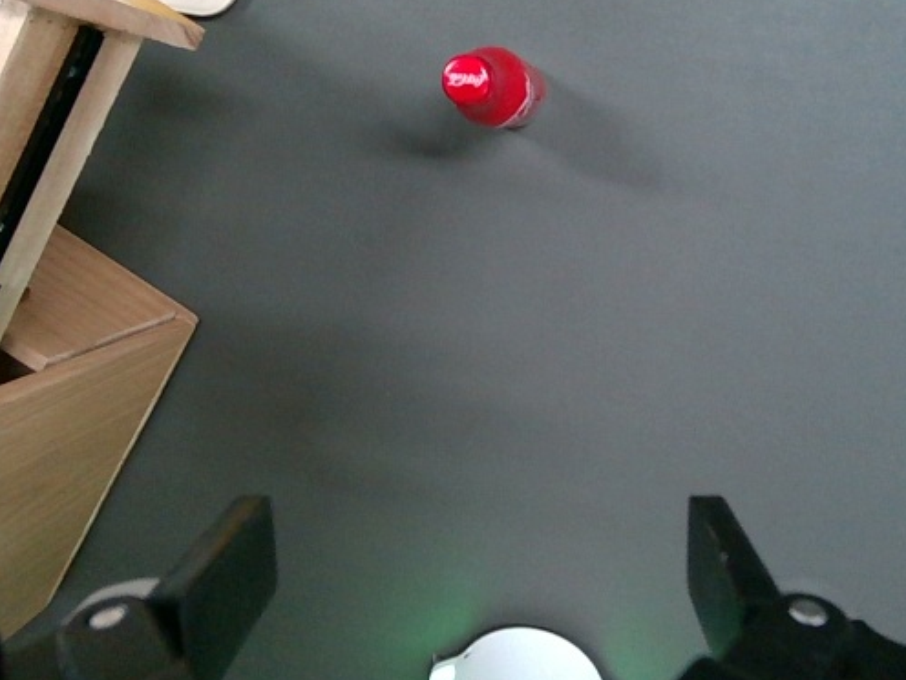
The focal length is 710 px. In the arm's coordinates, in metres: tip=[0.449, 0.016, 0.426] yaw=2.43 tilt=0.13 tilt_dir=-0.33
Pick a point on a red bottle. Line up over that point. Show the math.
Red bottle: at (492, 86)
Going straight down, the gripper lands at: (573, 237)
Offset right in the image ≈ -0.035 m
Offset up in the image ≈ 0.110 m
Image right, in the arm's axes = (cos(yaw), sin(yaw)) = (cos(2.43), sin(2.43)) = (-0.757, 0.653)
Image up, in the arm's axes = (-sin(yaw), cos(yaw)) = (-0.653, -0.757)
Move = offset right × image right + offset up × image up = -0.035 × (-0.757, 0.653) + 0.110 × (-0.653, -0.757) = (-0.045, -0.106) m
Goal = tip + move = (0.449, 0.016) + (-0.045, -0.106) = (0.404, -0.090) m
Distance to move = √((-0.045)² + (-0.106)²) = 0.115 m
Lined up before the move (within 0.02 m)? 0.115 ≥ 0.02, so no
